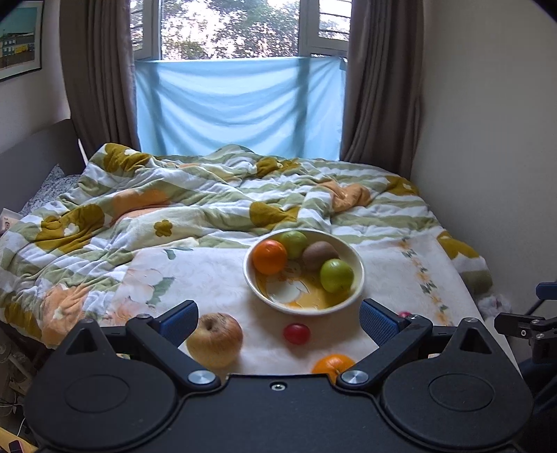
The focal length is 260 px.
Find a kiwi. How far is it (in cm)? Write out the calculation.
Location: (320, 250)
Edges: (303, 263), (332, 246)
Size in pixels = sqrt((332 - 303)**2 + (263 - 246)**2) = 34 px
Actual size ~ 5.7 cm
Distance from the camera = focal length * actual size / size in pixels = 260 * 5.7 / 34 = 43.6 cm
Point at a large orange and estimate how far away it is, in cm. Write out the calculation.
Location: (269, 257)
Edges: (252, 262), (286, 251)
Size in pixels = sqrt((286 - 252)**2 + (262 - 251)**2) = 36 px
Actual size ~ 5.6 cm
Distance from the camera = focal length * actual size / size in pixels = 260 * 5.6 / 36 = 40.4 cm
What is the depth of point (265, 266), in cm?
40.3
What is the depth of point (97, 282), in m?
0.62
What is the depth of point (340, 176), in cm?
119.2
